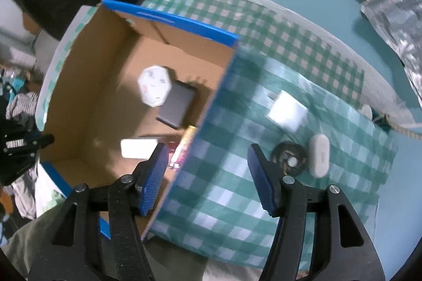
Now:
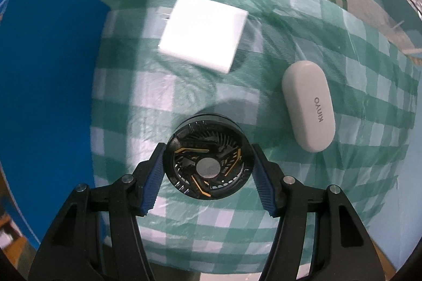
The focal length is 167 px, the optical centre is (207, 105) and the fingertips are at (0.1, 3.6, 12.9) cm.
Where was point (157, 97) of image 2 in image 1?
[253, 135]
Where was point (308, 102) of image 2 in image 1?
[319, 153]
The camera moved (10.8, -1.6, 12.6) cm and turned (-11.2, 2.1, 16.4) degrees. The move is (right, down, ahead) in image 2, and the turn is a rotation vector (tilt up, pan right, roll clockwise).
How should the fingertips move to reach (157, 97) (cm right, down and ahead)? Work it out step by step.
Match in image 1: (253, 135)
Lens distortion: small
Without the rotation = (253, 135) rotated by (11.2, -2.1, -16.4) degrees = (248, 89)
Parallax in x = 248 − 157 = 91 px
Pixels from centre = 248 − 207 = 41 px
Depth = (focal length × move right − pixels from centre × move ahead) ÷ parallax = (167 × 10.8 − 41 × 12.6) ÷ 91 = (1803.6 − 516.6) ÷ 91 = 1287 ÷ 91 = 14.1 cm
Right of the camera ≈ -4.4 cm
Down from the camera ≈ -0.7 cm
Offset = (right, down, depth) − fingertips = (-4.4, -0.7, 14.1) − (0.1, 3.6, 12.9) = (-4.5, -4.3, 1.2) cm
If I closed now, would that point be between the fingertips? no
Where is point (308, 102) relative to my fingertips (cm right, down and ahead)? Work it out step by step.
Match in image 1: (319, 153)
Lens distortion: too large to triangulate
Estimated depth ≈ 10.4 cm
Right of the camera ≈ 7.3 cm
Down from the camera ≈ -0.2 cm
Offset = (right, down, depth) − fingertips = (7.3, -0.2, 10.4) − (0.1, 3.6, 12.9) = (7.2, -3.8, -2.5) cm
If I closed now, would that point be between the fingertips? no
